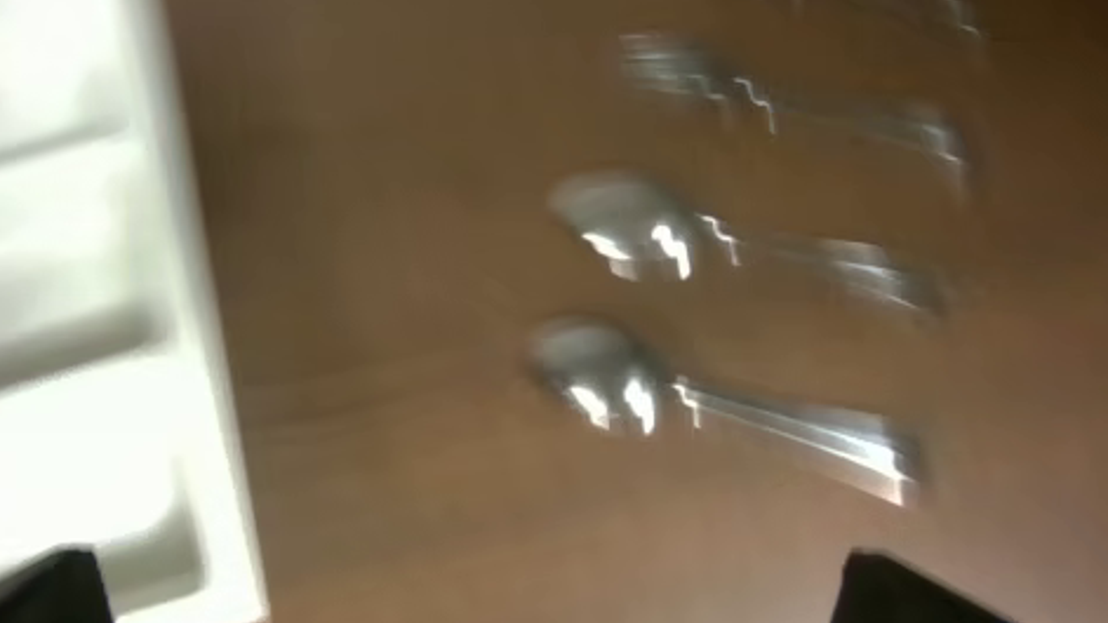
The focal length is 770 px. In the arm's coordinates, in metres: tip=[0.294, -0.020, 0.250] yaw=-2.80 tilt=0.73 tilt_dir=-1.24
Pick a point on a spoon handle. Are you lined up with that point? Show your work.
Spoon handle: at (857, 264)
Going straight down, the gripper lands at: (456, 556)
Error right in the image ≈ 0.198 m
Error up in the image ≈ 0.138 m
Image right, in the arm's axes = (cos(yaw), sin(yaw)) = (cos(-2.80), sin(-2.80)) = (-0.942, -0.335)
Image up, in the arm's axes = (-sin(yaw), cos(yaw)) = (0.335, -0.942)
Move = error right × image right + error up × image up = 0.198 × (-0.942, -0.335) + 0.138 × (0.335, -0.942) = (-0.140, -0.196) m
Goal = tip + move = (0.294, -0.020) + (-0.140, -0.196) = (0.154, -0.216) m
Distance to move = √((-0.140)² + (-0.196)²) = 0.241 m
Lined up (within 0.02 m)? 0.241 ≥ 0.02, so no
